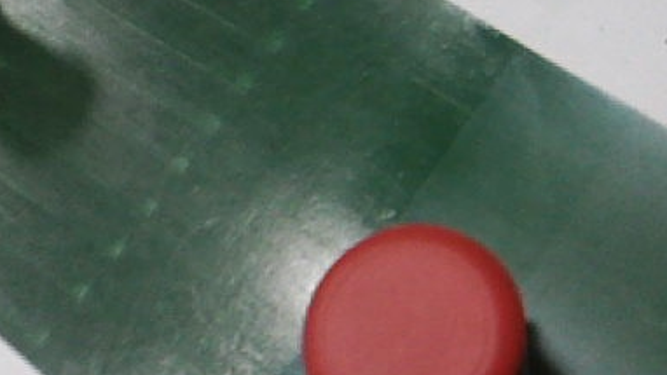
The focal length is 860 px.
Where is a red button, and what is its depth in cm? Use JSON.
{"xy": [416, 325], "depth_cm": 14.9}
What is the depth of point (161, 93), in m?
0.247
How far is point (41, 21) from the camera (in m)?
0.260
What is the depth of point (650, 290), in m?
0.211
